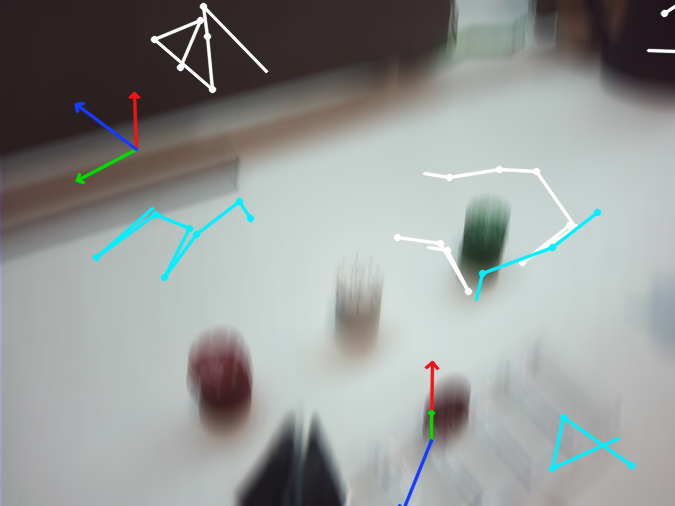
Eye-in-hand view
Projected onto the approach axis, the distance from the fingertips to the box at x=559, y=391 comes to 215 mm.
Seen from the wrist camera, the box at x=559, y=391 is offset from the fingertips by 174 mm to the right.
